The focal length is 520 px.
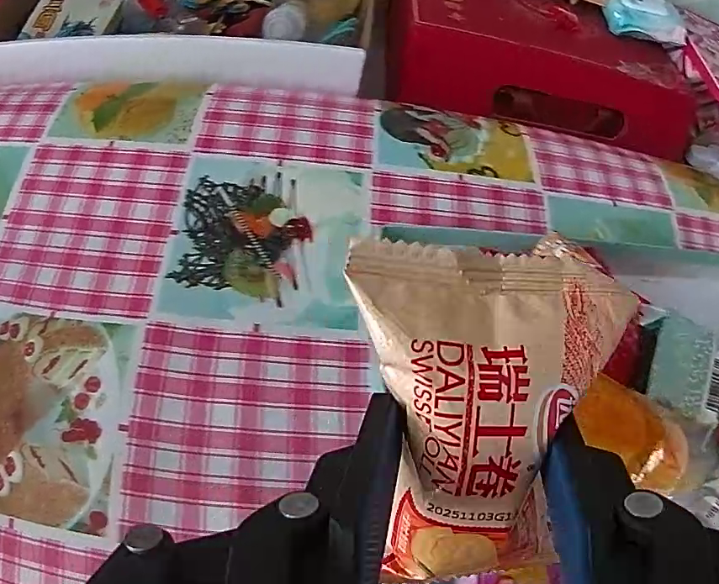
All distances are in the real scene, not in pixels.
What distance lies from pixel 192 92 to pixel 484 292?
332 millimetres

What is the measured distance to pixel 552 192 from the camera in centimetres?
35.2

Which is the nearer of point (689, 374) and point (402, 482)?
point (402, 482)

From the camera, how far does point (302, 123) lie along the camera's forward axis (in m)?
0.352

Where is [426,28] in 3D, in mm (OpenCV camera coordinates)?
(51, -231, 410)

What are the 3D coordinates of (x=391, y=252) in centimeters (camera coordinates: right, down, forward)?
(0.7, -0.8, 10.8)

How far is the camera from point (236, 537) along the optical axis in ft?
0.238

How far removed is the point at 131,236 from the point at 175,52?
169mm

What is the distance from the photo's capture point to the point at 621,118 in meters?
0.462

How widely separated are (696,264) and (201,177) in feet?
1.166

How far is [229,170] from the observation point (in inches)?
12.84

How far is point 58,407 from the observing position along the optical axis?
23.3 centimetres

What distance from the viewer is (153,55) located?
0.364 m

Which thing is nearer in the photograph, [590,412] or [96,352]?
[590,412]

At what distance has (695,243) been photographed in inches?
13.94

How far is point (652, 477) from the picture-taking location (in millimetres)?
191

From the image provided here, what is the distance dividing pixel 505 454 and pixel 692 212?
0.378 metres

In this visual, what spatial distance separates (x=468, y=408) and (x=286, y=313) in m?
0.197

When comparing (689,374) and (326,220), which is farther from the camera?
(326,220)

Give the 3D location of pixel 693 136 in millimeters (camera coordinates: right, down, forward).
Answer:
(420, -203, 541)

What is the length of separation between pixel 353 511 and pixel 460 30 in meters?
0.438

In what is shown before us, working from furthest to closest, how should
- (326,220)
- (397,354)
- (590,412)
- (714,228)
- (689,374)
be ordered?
(714,228) → (326,220) → (689,374) → (590,412) → (397,354)

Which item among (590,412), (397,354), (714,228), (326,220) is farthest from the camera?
(714,228)
